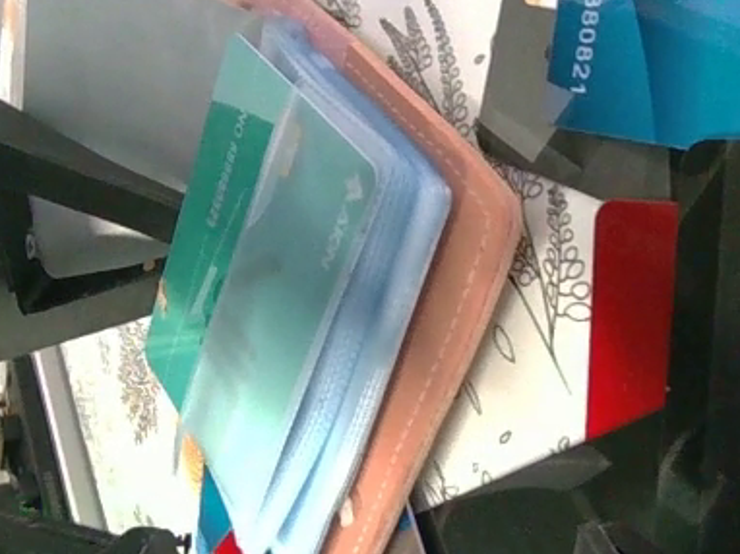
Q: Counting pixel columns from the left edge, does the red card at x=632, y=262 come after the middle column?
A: yes
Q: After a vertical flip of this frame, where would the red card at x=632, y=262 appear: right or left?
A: right
